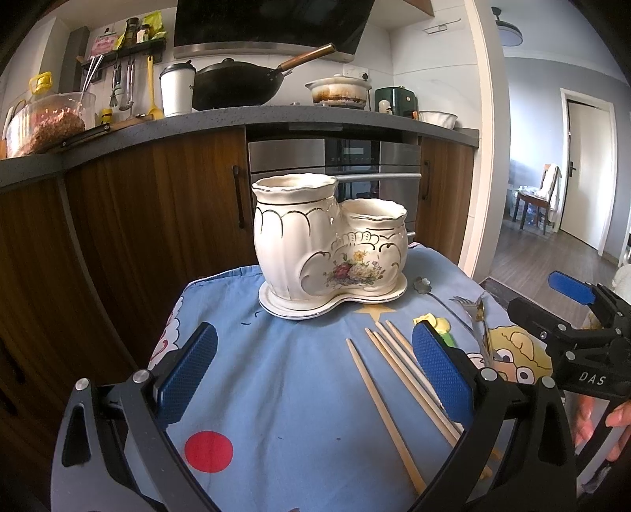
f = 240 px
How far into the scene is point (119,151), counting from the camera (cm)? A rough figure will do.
That's 36 centimeters.
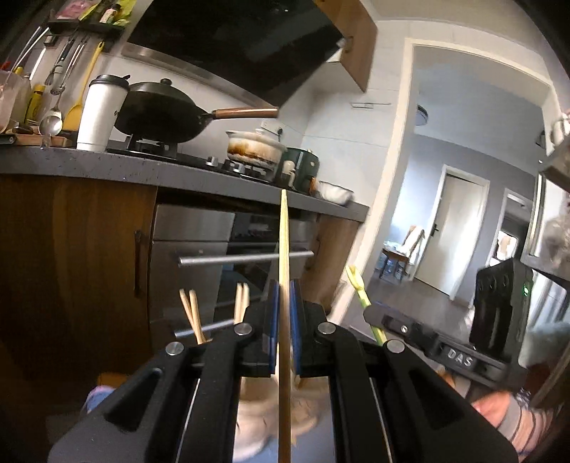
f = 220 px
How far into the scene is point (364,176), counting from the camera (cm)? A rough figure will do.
That's 114 centimeters.
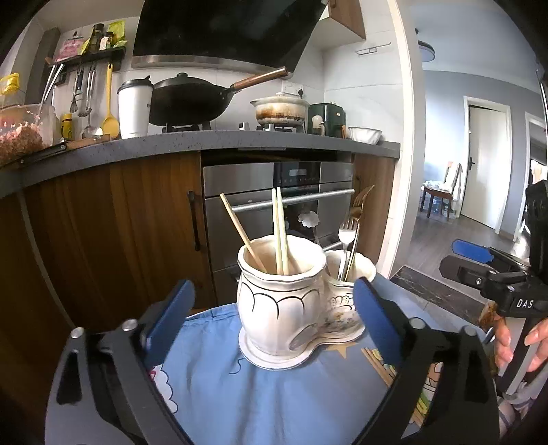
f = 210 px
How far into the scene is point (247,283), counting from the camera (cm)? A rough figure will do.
That's 19 centimeters.
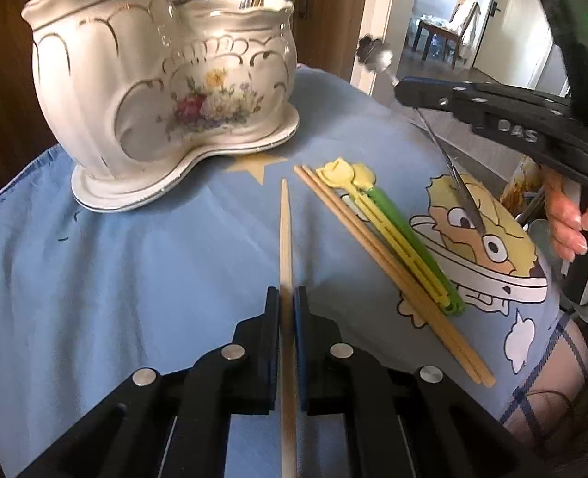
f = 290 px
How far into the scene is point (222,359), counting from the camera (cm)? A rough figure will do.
That's 7 centimeters.
